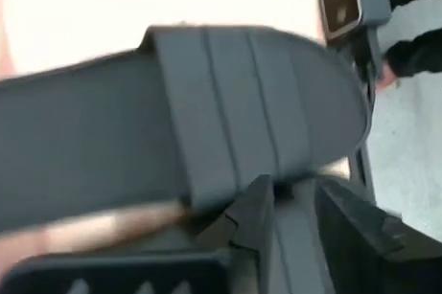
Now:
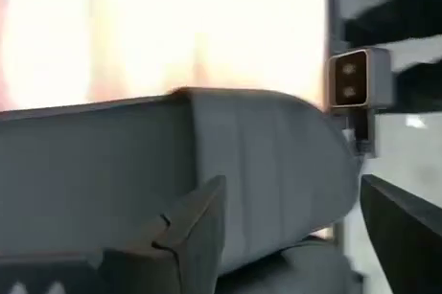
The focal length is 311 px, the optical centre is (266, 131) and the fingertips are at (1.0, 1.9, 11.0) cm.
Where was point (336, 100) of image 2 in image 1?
[328, 26]
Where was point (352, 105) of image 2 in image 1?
[348, 29]
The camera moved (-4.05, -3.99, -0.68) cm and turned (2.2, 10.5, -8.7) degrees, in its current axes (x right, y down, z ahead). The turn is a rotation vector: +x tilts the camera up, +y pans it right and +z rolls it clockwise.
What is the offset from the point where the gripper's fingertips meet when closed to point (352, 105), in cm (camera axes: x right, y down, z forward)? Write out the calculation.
Same point in image 1: (348, 29)
Lens distortion: small
Without the rotation = (348, 29) rotated by (-2.2, -10.5, 8.7) degrees = (302, 54)
Disparity in y = 54 - 105 = -51 px
Pixels from centre = 54 - 131 = -77 px
Depth = (focal length * move down - pixels from centre * move ahead) / disparity = (311 * (-3.99) - (-77) * (-0.68)) / (-51) = (-1240.89 - 52.36) / (-51) = -1293.25 / (-51) = 25.4 cm
Right of the camera = (x - centre x) * depth / focal length = (352 - 266) * 25.4 / 311 = 7.0 cm
Down from the camera = (y - centre y) * depth / focal length = (105 - 131) * 25.4 / 311 = -2.1 cm
From the fingertips = (right, down, depth) - fingertips = (7.0, -2.1, 25.4) - (1.0, 1.9, 11.0) = (6.0, -4.0, 14.4) cm
Is that point where the fingertips would close? no
